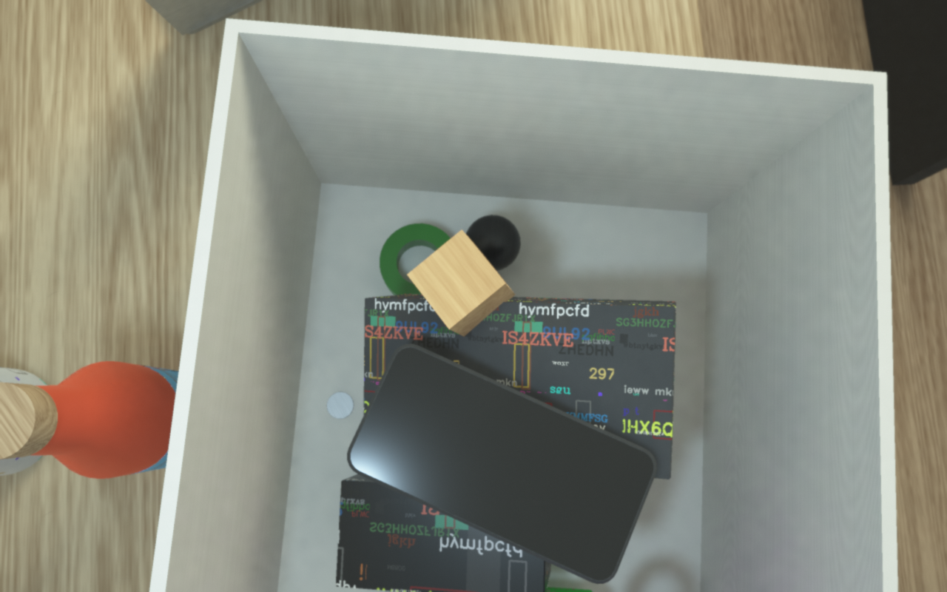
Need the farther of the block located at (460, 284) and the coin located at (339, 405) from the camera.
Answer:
the coin
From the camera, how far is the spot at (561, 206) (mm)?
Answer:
545 millimetres
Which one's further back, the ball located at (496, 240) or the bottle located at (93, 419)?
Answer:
the ball
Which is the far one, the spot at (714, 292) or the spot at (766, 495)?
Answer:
the spot at (714, 292)
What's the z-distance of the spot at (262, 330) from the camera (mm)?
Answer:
407 millimetres
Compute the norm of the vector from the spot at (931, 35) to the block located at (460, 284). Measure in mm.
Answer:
1307 millimetres
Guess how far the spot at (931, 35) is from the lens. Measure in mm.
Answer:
1286 millimetres
